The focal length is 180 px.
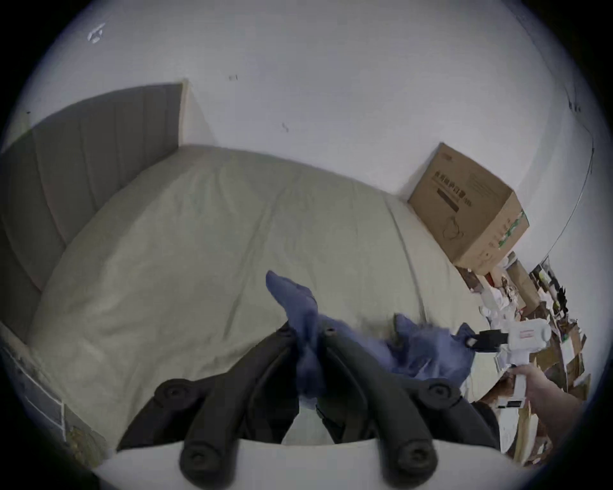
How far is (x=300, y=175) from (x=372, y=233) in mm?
435

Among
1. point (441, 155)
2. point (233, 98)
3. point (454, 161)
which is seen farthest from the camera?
point (441, 155)

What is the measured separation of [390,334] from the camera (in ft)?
1.176

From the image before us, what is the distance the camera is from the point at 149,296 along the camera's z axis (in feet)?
0.836

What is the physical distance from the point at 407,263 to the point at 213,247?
612mm

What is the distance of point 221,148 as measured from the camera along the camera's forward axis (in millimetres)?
849

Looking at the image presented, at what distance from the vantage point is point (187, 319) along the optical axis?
26.0 centimetres

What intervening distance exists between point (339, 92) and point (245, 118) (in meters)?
0.505

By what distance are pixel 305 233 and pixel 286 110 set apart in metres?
0.701

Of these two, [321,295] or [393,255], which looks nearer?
[321,295]

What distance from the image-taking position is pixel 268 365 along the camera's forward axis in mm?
66

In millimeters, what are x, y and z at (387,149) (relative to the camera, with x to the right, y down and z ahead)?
(479, -576, 918)

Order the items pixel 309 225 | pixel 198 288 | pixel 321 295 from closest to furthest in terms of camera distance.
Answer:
pixel 198 288 → pixel 321 295 → pixel 309 225

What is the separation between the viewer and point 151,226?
1.187 feet

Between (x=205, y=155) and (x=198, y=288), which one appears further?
(x=205, y=155)

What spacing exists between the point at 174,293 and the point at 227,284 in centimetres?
11.2

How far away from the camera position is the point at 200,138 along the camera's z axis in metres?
0.792

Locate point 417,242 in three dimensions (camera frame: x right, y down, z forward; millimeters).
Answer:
(501, -15, 729)

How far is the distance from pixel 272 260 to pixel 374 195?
2.604ft

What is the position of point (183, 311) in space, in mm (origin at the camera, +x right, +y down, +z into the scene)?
(-223, 119, 267)

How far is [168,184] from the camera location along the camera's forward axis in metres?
0.498

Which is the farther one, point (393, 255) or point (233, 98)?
point (233, 98)

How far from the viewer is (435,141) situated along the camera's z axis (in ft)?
2.807
